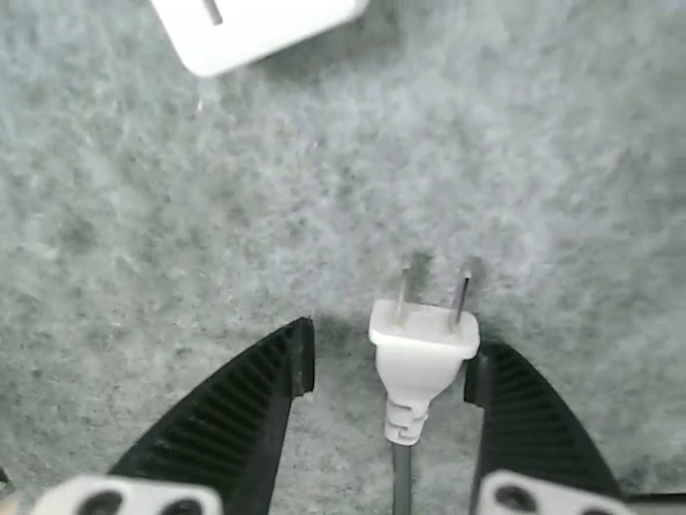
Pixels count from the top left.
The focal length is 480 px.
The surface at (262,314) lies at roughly 124 millimeters from the camera.
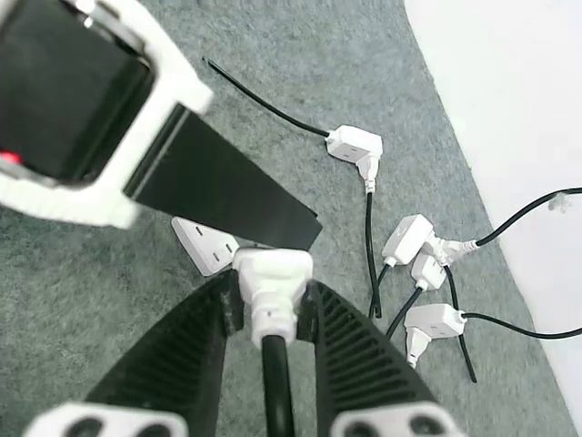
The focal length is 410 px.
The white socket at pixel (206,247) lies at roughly 296 millimeters from the camera.
